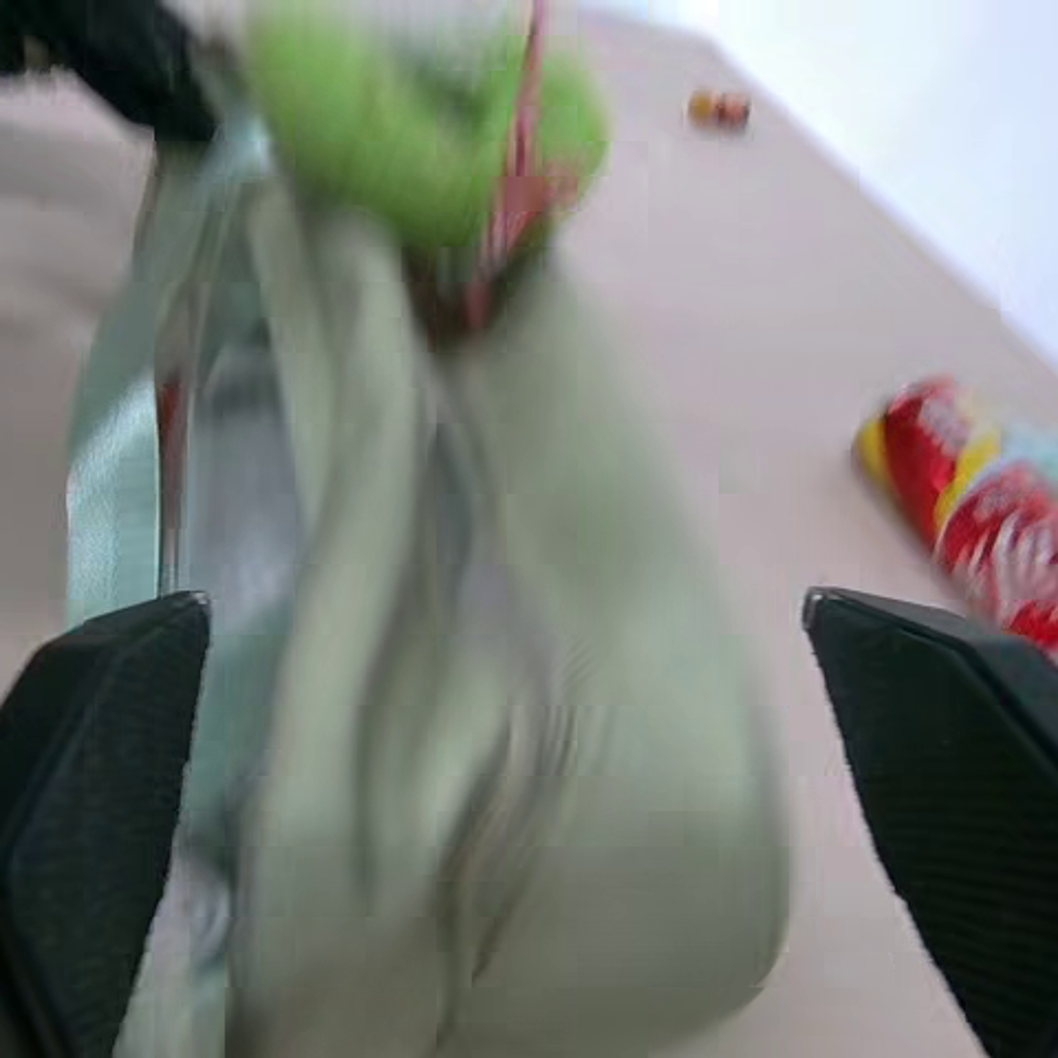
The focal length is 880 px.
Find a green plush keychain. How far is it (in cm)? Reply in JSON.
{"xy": [400, 137], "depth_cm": 14.3}
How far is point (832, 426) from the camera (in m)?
0.456
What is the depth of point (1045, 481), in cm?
44.5
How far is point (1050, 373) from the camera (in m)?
0.587
